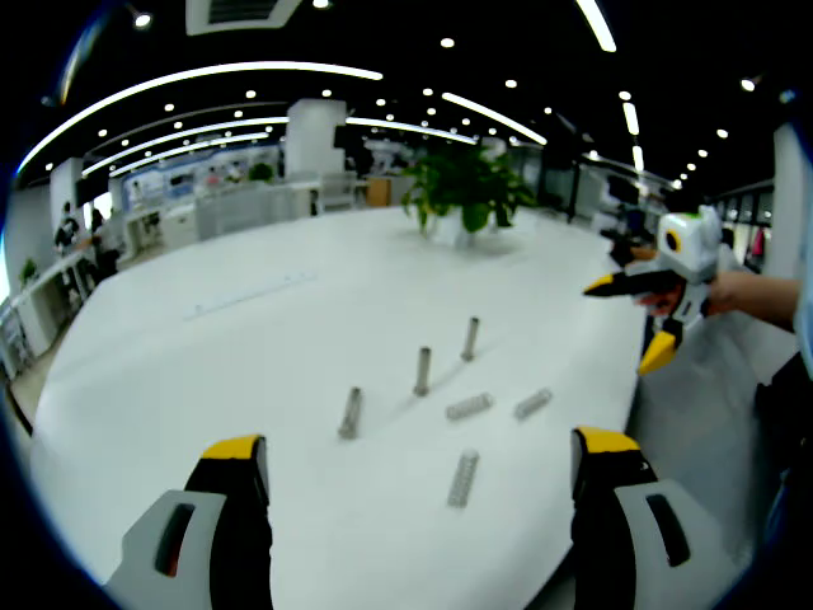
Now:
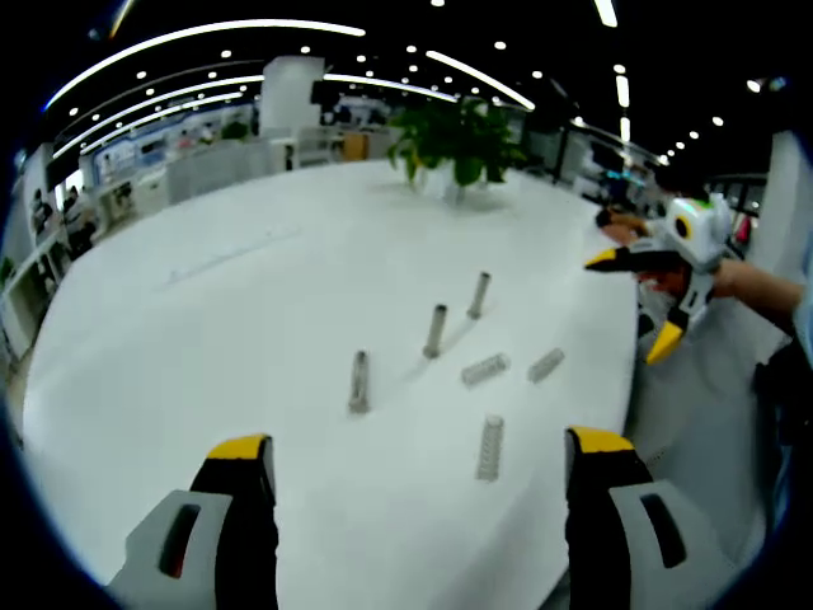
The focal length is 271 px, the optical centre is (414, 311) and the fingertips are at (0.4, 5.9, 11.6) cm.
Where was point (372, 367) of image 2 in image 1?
[365, 402]
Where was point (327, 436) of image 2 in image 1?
[317, 457]
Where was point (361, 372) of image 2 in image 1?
[353, 407]
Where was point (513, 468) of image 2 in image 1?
[485, 498]
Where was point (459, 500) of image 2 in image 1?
[433, 525]
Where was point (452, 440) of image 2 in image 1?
[429, 469]
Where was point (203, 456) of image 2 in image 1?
[198, 458]
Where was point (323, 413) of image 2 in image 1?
[315, 438]
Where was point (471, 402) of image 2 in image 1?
[453, 436]
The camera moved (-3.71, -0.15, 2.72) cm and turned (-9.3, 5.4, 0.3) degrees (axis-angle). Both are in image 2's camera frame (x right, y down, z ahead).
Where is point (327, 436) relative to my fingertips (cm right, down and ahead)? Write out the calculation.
In image 1: (317, 457)
Lens distortion: too large to triangulate
Depth ≈ 18.5 cm
Right of the camera ≈ -6.7 cm
Down from the camera ≈ 9.6 cm
Offset = (right, down, depth) - fingertips = (-6.7, 9.6, 18.5) - (0.4, 5.9, 11.6) = (-7.1, 3.7, 6.9) cm
Between the fingers? no
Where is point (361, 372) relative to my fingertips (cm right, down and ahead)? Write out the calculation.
In image 1: (353, 407)
Lens distortion: too large to triangulate
Depth ≈ 22.9 cm
Right of the camera ≈ -4.6 cm
Down from the camera ≈ 5.4 cm
Offset = (right, down, depth) - fingertips = (-4.6, 5.4, 22.9) - (0.4, 5.9, 11.6) = (-5.0, -0.5, 11.3) cm
Between the fingers? no
